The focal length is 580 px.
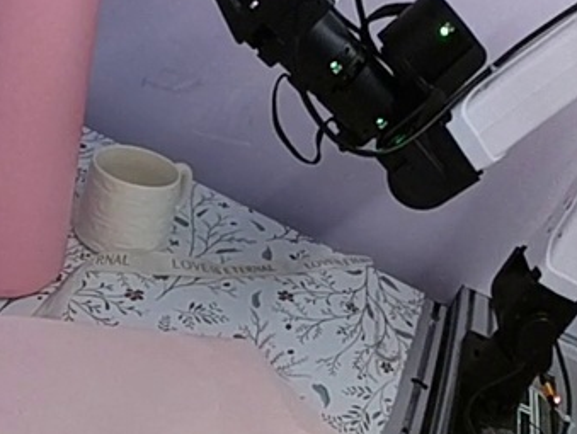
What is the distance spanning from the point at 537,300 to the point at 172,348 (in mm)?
313

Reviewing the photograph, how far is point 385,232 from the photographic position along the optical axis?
0.776m

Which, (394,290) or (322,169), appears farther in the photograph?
(322,169)

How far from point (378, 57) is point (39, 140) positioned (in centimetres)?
25.7

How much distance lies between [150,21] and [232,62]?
0.140 m

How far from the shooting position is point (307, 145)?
771 millimetres

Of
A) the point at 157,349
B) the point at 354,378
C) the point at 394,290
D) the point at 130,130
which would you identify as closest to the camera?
the point at 157,349

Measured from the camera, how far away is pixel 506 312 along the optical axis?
488mm

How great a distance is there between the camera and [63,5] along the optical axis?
0.349 meters

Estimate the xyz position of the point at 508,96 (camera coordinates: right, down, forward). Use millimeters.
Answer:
(165, -87, 407)

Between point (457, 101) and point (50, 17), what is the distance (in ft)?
0.966

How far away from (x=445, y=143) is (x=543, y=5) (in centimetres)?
32.3

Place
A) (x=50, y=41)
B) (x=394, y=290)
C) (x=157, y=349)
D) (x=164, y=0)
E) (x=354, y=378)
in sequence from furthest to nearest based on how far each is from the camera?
(x=164, y=0) → (x=394, y=290) → (x=354, y=378) → (x=157, y=349) → (x=50, y=41)

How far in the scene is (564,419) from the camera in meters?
0.549

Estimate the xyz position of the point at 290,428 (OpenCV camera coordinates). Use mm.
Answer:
(3, 161, 425)

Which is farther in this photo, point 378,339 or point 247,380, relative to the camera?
point 378,339

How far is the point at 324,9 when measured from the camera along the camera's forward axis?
375mm

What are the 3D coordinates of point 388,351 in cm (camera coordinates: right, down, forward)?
(10.3, 13.7, 57.7)

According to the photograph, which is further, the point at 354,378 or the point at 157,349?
the point at 354,378

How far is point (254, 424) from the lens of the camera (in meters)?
0.421

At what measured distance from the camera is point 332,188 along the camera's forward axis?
778 millimetres

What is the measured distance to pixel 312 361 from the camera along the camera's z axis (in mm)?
523

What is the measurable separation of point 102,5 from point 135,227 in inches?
17.21
